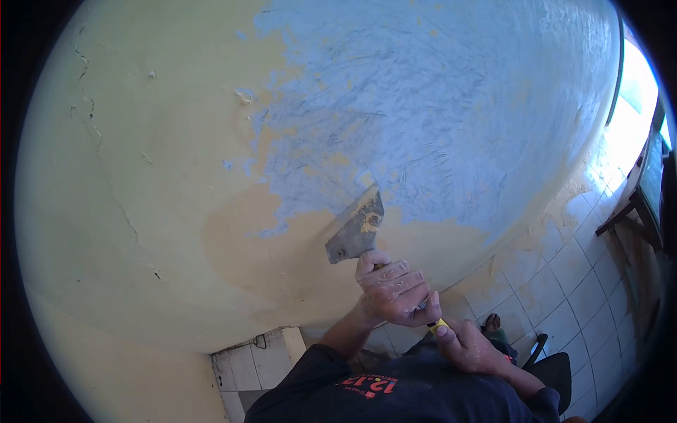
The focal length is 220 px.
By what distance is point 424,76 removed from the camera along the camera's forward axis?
15.8 cm

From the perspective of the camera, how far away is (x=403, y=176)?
24.7 cm

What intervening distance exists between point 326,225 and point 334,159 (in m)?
0.094

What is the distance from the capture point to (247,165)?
0.548 feet

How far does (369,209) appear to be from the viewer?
24.2cm

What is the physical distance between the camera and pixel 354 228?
250 mm

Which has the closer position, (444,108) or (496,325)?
(444,108)

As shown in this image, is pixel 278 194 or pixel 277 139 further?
pixel 278 194

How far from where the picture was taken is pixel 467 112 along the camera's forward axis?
8.00 inches

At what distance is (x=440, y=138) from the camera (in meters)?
0.223

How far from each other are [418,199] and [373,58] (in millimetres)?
210

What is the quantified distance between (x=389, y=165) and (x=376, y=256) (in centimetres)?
10.0

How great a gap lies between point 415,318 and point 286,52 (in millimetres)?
286

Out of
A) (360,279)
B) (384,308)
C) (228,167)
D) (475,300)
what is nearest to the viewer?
(228,167)

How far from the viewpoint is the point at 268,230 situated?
0.235 meters

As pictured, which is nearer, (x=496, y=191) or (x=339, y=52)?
(x=339, y=52)

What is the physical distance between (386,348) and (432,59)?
5.707ft

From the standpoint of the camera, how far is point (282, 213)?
22.4cm

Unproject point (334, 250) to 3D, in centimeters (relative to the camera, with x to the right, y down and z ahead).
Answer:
(-1.5, 5.6, 26.4)

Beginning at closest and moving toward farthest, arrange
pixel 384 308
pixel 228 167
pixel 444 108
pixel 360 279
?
pixel 228 167
pixel 444 108
pixel 384 308
pixel 360 279

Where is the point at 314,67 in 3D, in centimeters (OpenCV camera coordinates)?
(-2.2, -9.7, 12.9)

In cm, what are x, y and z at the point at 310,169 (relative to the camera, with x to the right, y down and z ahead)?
(-3.3, -3.3, 19.5)

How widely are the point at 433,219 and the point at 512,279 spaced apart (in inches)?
50.03
